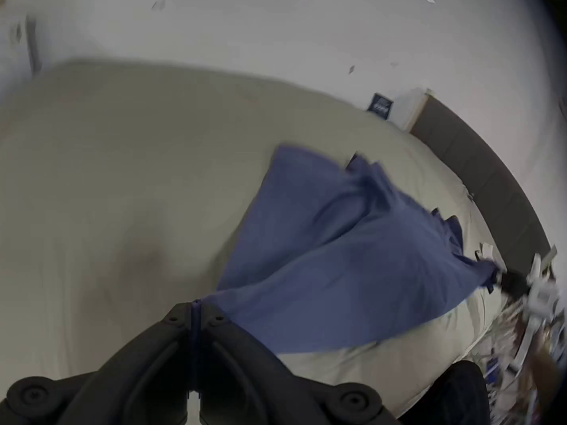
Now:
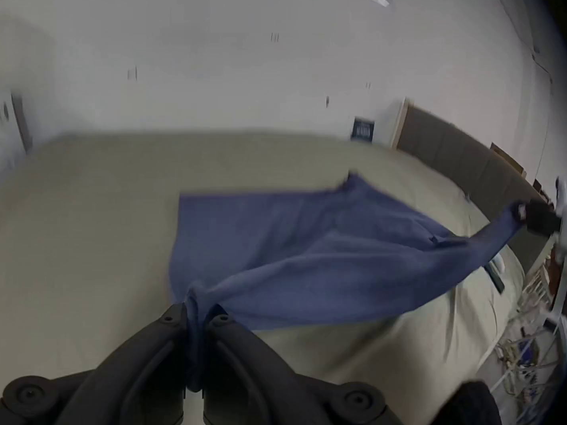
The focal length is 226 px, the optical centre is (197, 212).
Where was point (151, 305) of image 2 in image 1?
[163, 205]
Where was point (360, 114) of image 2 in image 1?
[381, 92]
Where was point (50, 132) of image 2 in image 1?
[60, 56]
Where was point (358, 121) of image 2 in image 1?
[377, 96]
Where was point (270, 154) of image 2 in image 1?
[288, 101]
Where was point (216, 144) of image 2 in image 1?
[235, 83]
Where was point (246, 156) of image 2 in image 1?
[264, 97]
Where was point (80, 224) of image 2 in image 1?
[92, 129]
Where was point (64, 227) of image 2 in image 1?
[73, 131]
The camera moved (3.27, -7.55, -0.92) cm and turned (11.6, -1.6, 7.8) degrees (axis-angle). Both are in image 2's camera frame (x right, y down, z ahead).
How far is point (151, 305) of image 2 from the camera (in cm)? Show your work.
Same point in image 1: (163, 205)
Lens distortion: too large to triangulate
Depth by eye ≈ 29.4 cm
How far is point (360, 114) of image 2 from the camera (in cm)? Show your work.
Same point in image 1: (381, 92)
Lens distortion: too large to triangulate
Depth by eye ≈ 101.0 cm
